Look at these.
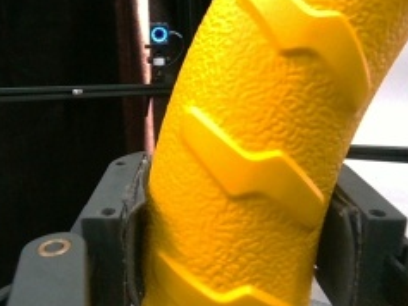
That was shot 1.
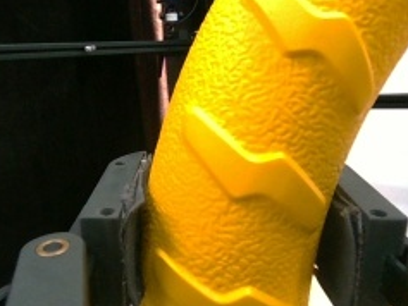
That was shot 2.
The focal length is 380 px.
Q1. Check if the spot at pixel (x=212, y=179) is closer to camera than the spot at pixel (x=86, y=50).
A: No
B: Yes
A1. B: Yes

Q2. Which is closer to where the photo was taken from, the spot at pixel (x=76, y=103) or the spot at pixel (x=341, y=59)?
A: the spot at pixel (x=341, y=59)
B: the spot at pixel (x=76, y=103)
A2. A: the spot at pixel (x=341, y=59)

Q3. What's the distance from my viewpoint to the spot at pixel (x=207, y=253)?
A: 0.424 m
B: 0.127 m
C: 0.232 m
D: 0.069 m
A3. D: 0.069 m

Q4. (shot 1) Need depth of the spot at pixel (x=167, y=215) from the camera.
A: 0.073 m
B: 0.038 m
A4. A: 0.073 m

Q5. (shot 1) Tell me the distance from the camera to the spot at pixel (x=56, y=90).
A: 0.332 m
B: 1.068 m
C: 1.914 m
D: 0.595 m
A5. B: 1.068 m

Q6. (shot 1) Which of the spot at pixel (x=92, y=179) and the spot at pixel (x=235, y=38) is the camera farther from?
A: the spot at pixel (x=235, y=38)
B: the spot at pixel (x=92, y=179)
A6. B: the spot at pixel (x=92, y=179)

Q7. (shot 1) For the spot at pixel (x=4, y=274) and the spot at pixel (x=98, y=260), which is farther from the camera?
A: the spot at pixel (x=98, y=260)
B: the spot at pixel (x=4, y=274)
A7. B: the spot at pixel (x=4, y=274)

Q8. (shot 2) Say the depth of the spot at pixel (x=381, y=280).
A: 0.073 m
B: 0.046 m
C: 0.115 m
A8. A: 0.073 m

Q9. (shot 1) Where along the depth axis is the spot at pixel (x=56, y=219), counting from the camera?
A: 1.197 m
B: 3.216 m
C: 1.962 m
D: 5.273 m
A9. A: 1.197 m

